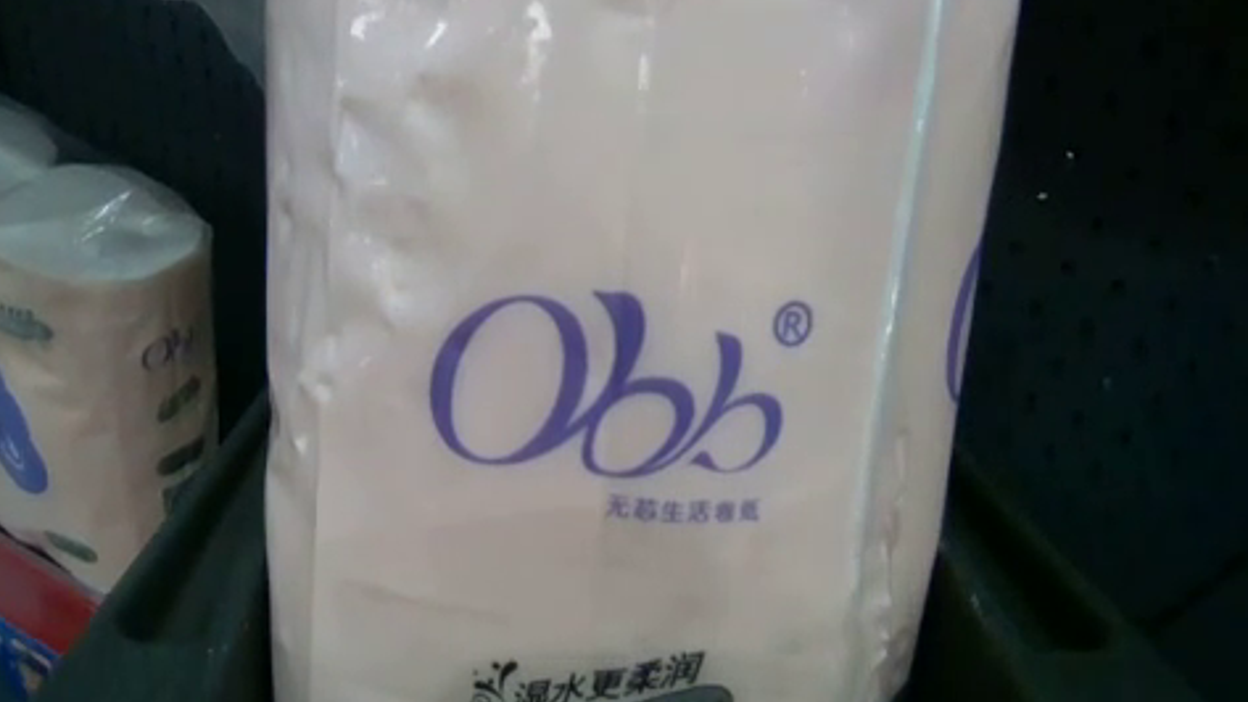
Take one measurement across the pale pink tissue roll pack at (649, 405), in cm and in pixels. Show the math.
True size ≈ 6.4 cm
Opposite edges: (275, 405), (953, 405)
Size in the image = 953 − 275 = 678 px
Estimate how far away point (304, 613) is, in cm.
8.0
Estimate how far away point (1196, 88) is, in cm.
36.3
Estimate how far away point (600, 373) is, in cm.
7.1
